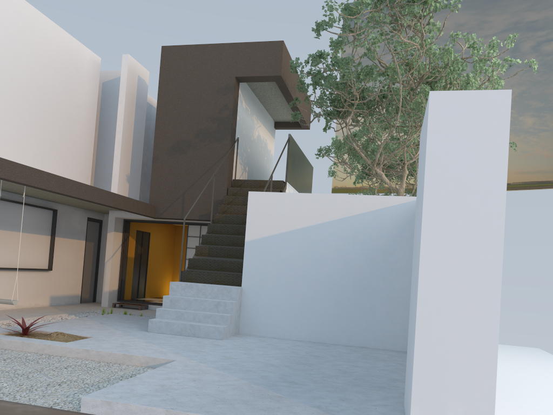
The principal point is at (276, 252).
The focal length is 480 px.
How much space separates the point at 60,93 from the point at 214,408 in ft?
29.2

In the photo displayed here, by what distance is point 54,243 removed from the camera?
33.2 ft

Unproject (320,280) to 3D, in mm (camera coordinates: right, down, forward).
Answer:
(664, 416, 7195)

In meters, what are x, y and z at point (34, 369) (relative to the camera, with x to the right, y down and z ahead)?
(-2.39, 1.15, 4.71)

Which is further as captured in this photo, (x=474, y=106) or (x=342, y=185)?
(x=342, y=185)

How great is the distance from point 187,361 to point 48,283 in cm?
629

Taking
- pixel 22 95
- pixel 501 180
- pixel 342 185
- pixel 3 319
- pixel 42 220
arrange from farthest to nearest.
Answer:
1. pixel 342 185
2. pixel 42 220
3. pixel 22 95
4. pixel 3 319
5. pixel 501 180

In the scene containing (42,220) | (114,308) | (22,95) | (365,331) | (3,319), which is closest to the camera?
(365,331)

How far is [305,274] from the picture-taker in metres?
7.25

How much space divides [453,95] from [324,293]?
4469 millimetres

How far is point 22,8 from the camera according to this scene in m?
8.89

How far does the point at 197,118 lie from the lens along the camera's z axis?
10125 millimetres

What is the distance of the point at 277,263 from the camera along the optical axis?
737 cm

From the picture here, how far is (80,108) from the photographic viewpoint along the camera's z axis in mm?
10659

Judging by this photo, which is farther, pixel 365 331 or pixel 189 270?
pixel 189 270

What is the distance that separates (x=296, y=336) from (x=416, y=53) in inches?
213

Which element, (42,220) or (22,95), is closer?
(22,95)

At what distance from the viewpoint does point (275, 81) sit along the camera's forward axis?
1010 centimetres

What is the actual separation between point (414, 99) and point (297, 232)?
3564mm

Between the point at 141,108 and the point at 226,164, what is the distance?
3275mm

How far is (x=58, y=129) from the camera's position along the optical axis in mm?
10006

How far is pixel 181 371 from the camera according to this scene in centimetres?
457

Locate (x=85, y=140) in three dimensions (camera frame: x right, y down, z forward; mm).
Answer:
(-4372, -2552, 10889)
